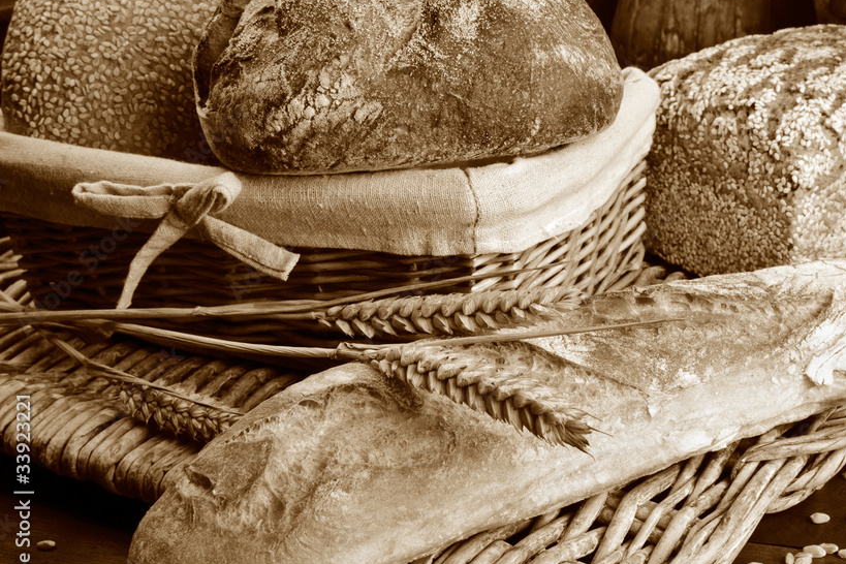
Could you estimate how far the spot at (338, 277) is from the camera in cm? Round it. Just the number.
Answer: 53
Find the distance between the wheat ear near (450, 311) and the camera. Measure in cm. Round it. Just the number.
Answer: 45
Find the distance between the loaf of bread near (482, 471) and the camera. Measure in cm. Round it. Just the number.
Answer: 46
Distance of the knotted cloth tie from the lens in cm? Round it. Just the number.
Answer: 51
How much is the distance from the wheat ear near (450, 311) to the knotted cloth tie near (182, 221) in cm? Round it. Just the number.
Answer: 13
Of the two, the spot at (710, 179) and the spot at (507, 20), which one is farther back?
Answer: spot at (710, 179)
